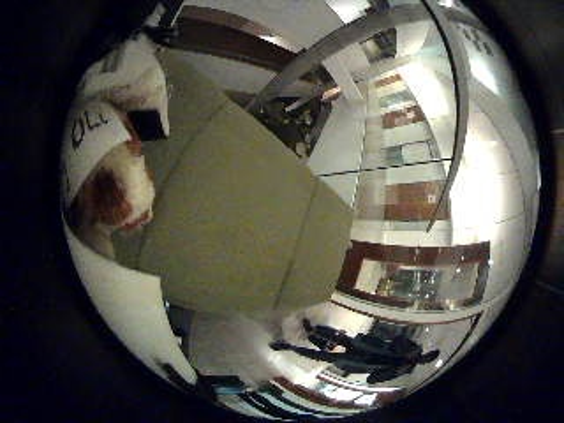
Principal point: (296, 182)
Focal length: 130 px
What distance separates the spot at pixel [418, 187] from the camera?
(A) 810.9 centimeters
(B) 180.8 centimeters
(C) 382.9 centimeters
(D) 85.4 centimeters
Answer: (B)
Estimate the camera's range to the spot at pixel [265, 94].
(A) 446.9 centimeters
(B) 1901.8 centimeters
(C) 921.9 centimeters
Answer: (A)
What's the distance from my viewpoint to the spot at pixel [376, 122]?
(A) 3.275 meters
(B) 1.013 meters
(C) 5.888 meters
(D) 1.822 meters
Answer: (A)
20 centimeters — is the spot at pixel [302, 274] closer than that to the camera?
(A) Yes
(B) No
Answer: (B)
